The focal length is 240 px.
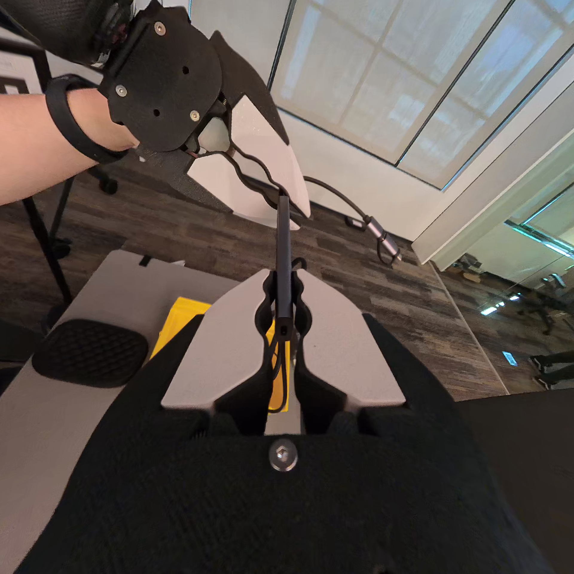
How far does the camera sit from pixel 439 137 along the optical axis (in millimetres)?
2522

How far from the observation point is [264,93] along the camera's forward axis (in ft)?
0.515

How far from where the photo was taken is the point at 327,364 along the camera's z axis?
2.95 inches

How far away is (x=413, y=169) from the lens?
9.029 feet

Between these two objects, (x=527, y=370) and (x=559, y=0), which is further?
(x=527, y=370)

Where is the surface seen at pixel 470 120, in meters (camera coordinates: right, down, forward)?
(1.835, -1.671, 2.410)

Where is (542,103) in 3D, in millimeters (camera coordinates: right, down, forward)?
(2379, -1703, 2240)

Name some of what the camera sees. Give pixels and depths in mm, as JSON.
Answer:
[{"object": "hub", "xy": [283, 248], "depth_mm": 136}, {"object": "white table", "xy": [102, 298], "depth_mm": 592}, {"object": "grey adapter", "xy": [382, 239], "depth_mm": 222}]

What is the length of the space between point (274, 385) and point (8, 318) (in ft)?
4.414

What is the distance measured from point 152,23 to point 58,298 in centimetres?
156.2

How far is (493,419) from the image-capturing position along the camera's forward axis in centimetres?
30.8

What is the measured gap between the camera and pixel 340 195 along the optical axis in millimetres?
251

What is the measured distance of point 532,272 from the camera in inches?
150.94

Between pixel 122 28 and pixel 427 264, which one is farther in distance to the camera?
pixel 427 264

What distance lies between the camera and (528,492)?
26.4 cm

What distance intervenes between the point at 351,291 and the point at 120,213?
6.386 ft

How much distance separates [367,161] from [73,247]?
2.694m

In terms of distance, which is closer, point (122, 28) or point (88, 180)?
point (122, 28)
